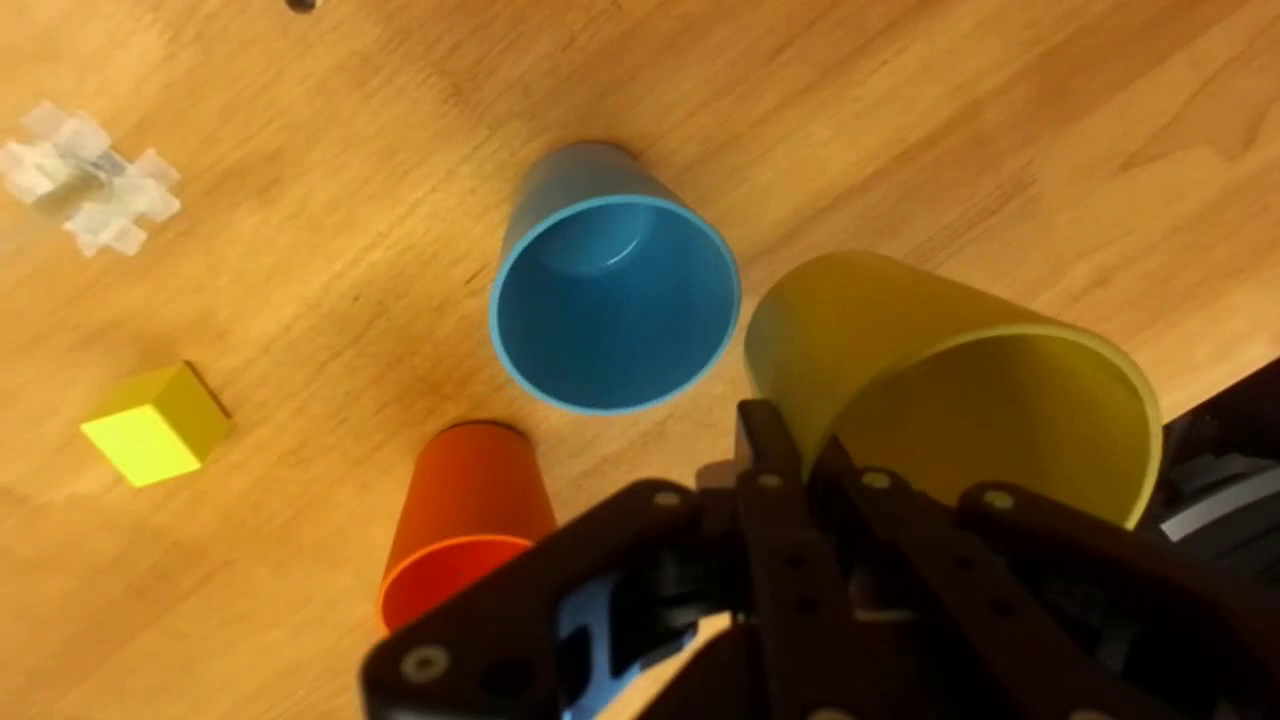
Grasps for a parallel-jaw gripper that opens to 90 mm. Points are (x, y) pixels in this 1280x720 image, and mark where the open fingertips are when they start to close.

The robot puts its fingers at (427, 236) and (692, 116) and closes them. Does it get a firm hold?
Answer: No

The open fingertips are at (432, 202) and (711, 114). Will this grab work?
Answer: No

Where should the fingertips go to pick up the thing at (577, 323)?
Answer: [[473, 311], [735, 230]]

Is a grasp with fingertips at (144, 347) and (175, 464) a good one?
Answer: Yes

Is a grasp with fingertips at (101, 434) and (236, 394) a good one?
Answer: Yes

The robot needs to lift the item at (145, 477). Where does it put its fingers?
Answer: [[85, 335], [207, 482]]

